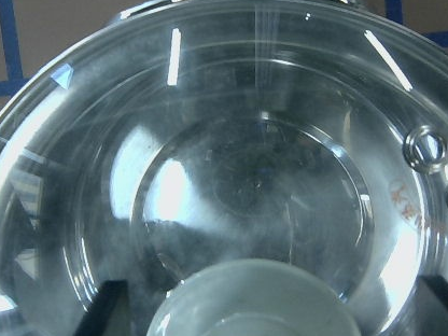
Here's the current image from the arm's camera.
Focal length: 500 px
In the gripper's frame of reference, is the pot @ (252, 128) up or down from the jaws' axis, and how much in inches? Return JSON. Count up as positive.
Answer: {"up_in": 1.4}
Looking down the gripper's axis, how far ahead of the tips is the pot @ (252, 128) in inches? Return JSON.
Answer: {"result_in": 4.4}
